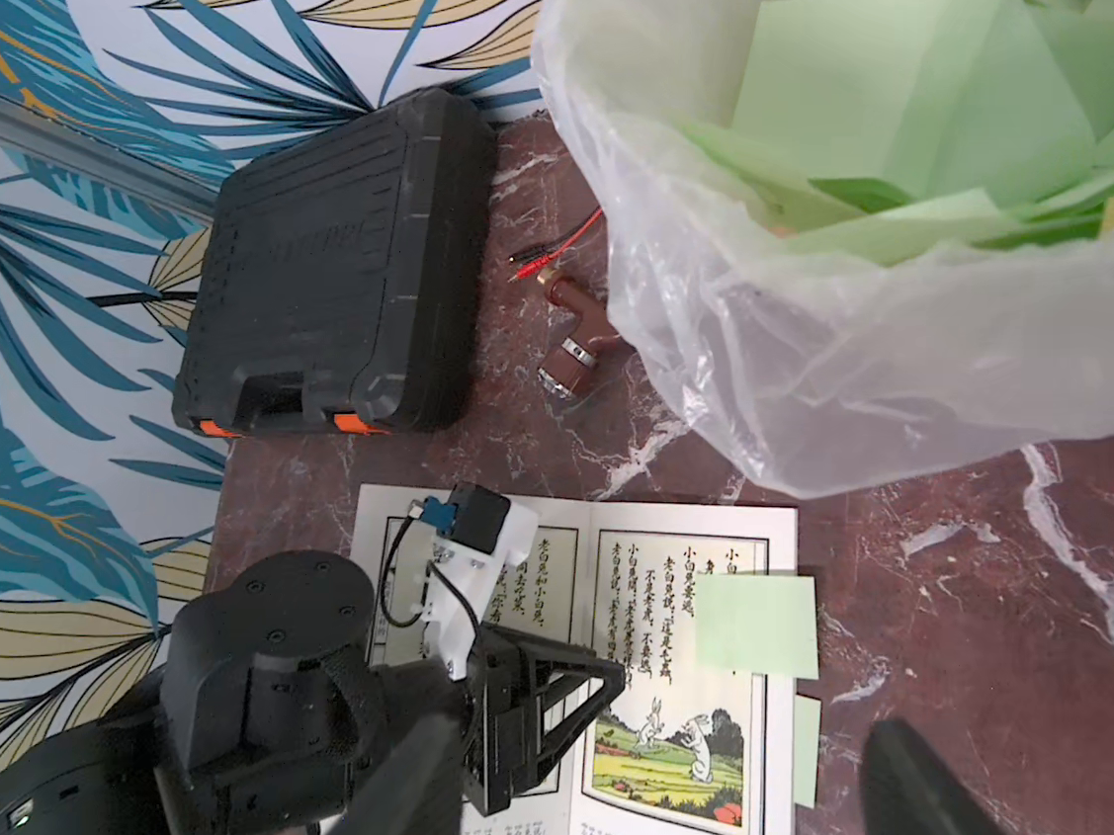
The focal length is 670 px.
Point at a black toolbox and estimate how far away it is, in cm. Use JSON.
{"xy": [333, 313], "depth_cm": 57.2}
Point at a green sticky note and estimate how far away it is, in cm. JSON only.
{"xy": [755, 614], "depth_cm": 40.5}
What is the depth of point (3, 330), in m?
0.65
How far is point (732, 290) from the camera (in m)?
0.12
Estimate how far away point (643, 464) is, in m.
0.47
